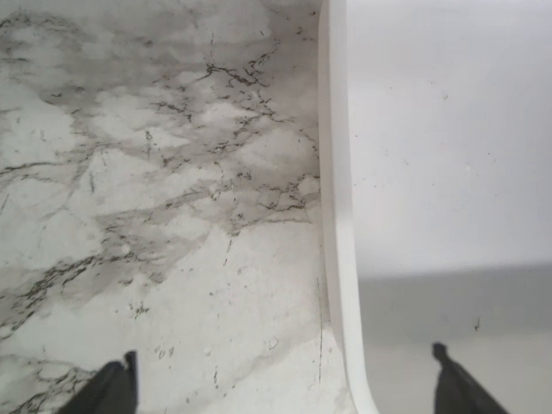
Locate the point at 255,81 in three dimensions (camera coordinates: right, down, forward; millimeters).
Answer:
(-11, -65, 209)

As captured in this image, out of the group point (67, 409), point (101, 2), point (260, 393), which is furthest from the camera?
point (260, 393)

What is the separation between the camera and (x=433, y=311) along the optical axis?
0.24m

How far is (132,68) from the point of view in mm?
197

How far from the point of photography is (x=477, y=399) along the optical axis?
82 mm

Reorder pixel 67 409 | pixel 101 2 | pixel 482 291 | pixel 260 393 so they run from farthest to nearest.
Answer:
pixel 482 291 > pixel 260 393 > pixel 101 2 > pixel 67 409

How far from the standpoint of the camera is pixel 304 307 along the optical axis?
221 mm

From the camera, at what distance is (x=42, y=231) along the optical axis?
0.20 meters

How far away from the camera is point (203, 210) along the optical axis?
208 millimetres

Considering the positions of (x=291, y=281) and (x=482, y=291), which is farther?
(x=482, y=291)

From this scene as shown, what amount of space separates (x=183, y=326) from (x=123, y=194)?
7.1 centimetres

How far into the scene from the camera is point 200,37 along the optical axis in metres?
0.20

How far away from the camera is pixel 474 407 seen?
8.0cm

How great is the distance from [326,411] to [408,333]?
62 millimetres

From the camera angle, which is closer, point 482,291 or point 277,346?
point 277,346

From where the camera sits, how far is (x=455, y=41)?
226mm

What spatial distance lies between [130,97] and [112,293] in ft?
0.31

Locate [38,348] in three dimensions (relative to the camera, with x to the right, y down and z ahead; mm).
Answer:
(-116, 63, 198)

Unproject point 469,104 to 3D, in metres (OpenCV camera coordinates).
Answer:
(0.117, -0.059, 0.231)

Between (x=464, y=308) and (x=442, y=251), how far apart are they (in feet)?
0.12

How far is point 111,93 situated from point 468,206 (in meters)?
0.21

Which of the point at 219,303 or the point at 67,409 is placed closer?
the point at 67,409

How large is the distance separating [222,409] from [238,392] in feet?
0.04
